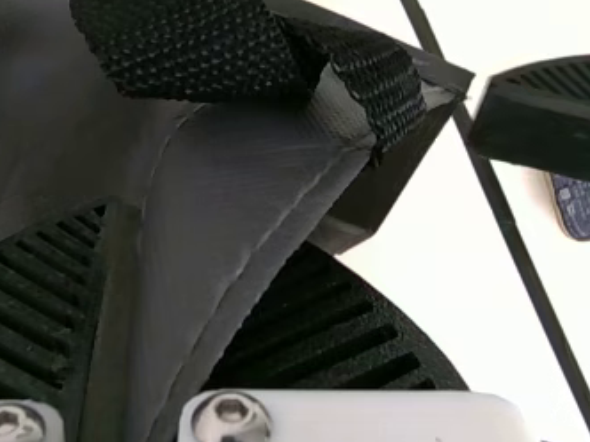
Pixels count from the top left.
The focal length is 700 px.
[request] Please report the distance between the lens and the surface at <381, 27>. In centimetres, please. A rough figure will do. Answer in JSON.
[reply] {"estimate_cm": 52}
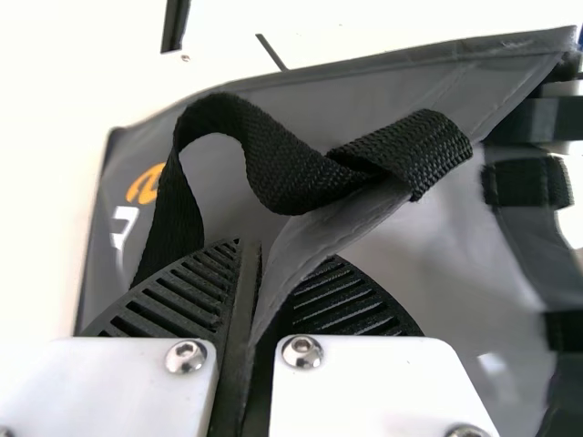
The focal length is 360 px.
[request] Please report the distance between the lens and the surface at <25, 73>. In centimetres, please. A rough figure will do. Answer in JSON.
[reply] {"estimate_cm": 45}
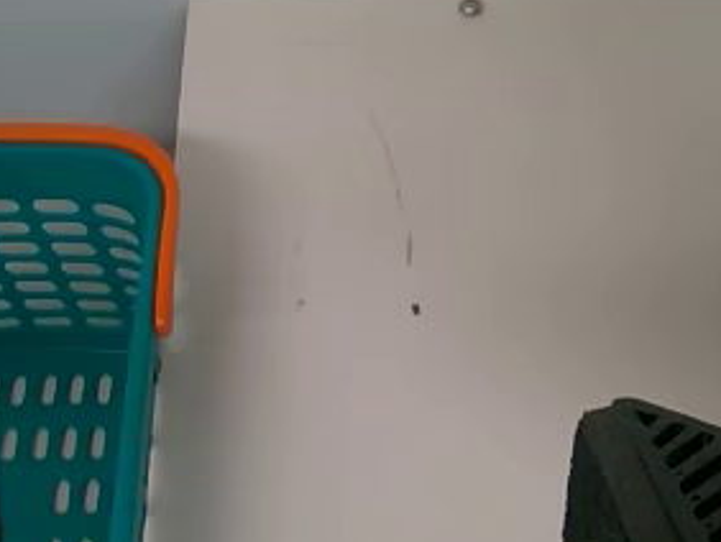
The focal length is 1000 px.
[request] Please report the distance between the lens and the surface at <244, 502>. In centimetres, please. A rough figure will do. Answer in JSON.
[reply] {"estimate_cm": 46}
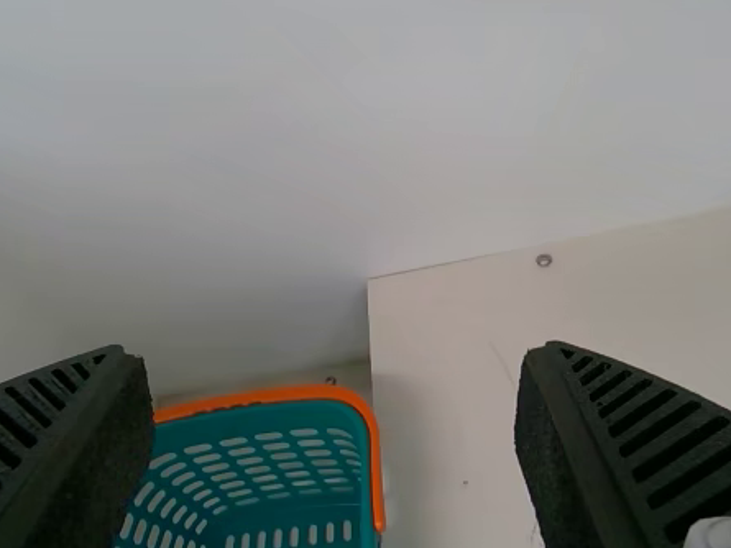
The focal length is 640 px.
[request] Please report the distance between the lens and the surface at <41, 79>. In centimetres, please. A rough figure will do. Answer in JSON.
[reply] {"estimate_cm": 47}
